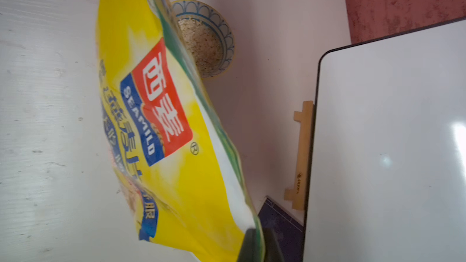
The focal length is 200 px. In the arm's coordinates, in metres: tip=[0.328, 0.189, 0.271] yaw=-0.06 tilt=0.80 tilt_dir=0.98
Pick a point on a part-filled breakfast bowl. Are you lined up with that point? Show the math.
Part-filled breakfast bowl: at (206, 32)
Going straight down, the gripper lands at: (258, 240)
Error right in the image ~ 0.009 m (measured parallel to the ground, though from here the point appears left of the landing spot)
Error up in the image ~ 0.245 m
Image right, in the arm's axes = (cos(yaw), sin(yaw)) = (cos(-0.06), sin(-0.06)) = (0.998, -0.060)
Image up, in the arm's axes = (-sin(yaw), cos(yaw)) = (0.060, 0.998)
Move = error right * image right + error up * image up = 0.009 * (0.998, -0.060) + 0.245 * (0.060, 0.998) = (0.024, 0.244) m
Target = tip + move = (0.328, 0.189) + (0.024, 0.244) = (0.352, 0.433) m
Distance to move = sqrt(0.024**2 + 0.244**2) = 0.245 m
Lined up (within 0.02 m)? 0.245 >= 0.02, so no
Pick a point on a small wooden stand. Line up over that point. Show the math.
Small wooden stand: at (295, 194)
Going straight down, the gripper lands at: (258, 240)
Error right in the image ~ 0.180 m
Error up in the image ~ -0.006 m (measured parallel to the ground, though from here the point appears above the landing spot)
Image right, in the arm's axes = (cos(yaw), sin(yaw)) = (cos(-0.06), sin(-0.06)) = (0.998, -0.060)
Image up, in the arm's axes = (-sin(yaw), cos(yaw)) = (0.060, 0.998)
Move = error right * image right + error up * image up = 0.180 * (0.998, -0.060) + (-0.006) * (0.060, 0.998) = (0.179, -0.017) m
Target = tip + move = (0.328, 0.189) + (0.179, -0.017) = (0.507, 0.172) m
Distance to move = sqrt(0.179**2 + (-0.017)**2) = 0.180 m
Lined up to begin with (within 0.02 m)? 0.180 >= 0.02, so no
